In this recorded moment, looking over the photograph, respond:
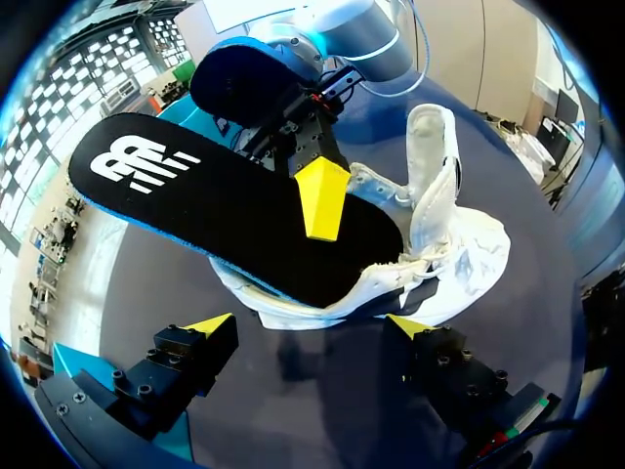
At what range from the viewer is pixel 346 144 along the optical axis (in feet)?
1.124

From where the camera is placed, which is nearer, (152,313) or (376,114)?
(152,313)

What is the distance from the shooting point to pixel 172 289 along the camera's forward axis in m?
0.261

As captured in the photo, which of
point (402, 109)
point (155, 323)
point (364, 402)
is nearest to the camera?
point (364, 402)

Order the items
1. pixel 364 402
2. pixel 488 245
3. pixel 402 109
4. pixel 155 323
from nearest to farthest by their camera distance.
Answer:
pixel 488 245, pixel 364 402, pixel 155 323, pixel 402 109

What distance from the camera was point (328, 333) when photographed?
0.195 meters

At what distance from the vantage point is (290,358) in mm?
188

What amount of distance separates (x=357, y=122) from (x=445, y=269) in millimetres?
366

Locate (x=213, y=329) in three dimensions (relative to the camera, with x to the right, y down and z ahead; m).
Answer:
(-0.042, 0.039, 0.076)

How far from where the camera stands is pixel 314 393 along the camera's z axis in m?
0.164

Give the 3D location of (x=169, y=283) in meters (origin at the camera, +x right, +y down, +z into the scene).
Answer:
(-0.226, 0.071, 0.268)

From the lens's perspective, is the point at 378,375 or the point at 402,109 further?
the point at 402,109

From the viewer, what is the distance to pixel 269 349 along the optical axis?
0.197m

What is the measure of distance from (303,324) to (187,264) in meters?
0.207

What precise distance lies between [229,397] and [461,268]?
0.265 metres

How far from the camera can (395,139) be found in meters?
0.327

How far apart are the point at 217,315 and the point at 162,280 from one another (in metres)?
0.140

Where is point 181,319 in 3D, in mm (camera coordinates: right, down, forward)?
(-182, 112, 234)

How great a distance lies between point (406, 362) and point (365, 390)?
0.127 metres

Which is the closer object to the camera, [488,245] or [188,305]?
[488,245]

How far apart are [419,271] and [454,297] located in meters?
0.069

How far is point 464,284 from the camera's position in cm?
13.4

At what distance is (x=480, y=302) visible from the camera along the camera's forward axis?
0.166 metres
